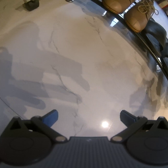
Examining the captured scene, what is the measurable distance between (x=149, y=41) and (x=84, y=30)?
21.0 cm

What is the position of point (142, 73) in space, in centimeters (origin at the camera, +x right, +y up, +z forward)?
(19.9, 3.7, 28.0)

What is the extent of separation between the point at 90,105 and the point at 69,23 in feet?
0.704

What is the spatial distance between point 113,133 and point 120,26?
1.148 feet

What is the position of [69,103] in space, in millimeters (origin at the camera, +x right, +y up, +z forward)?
(-29, -40, 189)

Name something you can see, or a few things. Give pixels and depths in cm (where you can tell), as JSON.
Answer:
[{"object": "marble floor", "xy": [74, 58], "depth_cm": 20.8}, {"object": "tan lace-up shoes", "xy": [138, 17]}, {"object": "rack", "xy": [151, 49], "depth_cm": 24.4}]

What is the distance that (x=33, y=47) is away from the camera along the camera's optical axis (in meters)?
0.180

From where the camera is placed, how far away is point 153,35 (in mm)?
233

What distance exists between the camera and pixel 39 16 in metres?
0.193

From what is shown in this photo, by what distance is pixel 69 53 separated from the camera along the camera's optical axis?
206 millimetres

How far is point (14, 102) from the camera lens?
15.2 centimetres

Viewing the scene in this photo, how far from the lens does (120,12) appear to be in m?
0.203

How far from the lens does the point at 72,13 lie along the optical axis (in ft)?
0.748

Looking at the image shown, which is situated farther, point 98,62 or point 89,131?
point 98,62

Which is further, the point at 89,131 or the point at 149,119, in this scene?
the point at 149,119

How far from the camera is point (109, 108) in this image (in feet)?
0.711

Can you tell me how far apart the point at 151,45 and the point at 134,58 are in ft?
0.257

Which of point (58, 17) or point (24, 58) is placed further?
point (58, 17)
